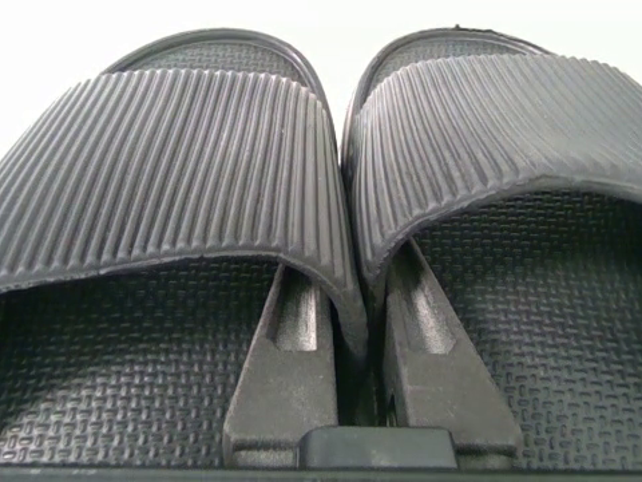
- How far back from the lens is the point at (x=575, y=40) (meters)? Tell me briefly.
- The distance between the lens and the point at (x=575, y=40) is 0.373 m.
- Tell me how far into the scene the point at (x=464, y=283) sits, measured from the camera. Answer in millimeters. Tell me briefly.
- Along the camera's viewing axis, the point at (x=464, y=283) is 101 mm out.
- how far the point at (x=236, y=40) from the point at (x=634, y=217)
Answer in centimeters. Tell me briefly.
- As the crow flies, the point at (x=236, y=40) to the point at (x=634, y=217) is 12.3 cm.
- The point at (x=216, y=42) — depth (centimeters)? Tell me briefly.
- From the viewpoint of this photo, the point at (x=216, y=42) is 13.5 cm away.
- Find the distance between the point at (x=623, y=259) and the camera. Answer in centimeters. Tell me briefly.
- In camera coordinates, the point at (x=623, y=259) has a depth of 10.8 cm.
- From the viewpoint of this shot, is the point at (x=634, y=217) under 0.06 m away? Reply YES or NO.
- NO
